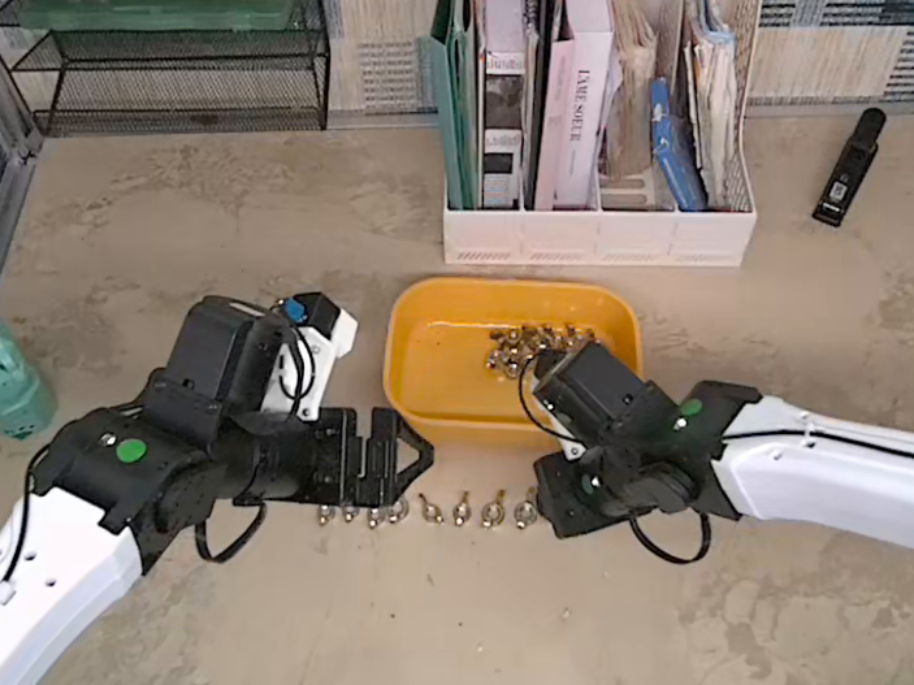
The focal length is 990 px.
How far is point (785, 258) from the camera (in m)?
1.095
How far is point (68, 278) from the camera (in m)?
1.101
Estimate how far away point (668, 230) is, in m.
1.047
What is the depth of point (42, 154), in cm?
121.1
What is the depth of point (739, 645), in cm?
84.1
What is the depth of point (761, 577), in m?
0.880
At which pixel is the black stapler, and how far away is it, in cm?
(852, 173), 112.1 cm
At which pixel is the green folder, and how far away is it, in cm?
(453, 35), 85.6 cm
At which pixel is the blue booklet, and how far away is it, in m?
(675, 157), 0.988 m
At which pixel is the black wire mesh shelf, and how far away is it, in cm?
(211, 37), 116.2 cm
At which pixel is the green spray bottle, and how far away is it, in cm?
(21, 402), 92.8 cm
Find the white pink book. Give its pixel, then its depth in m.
(574, 120), 1.015 m
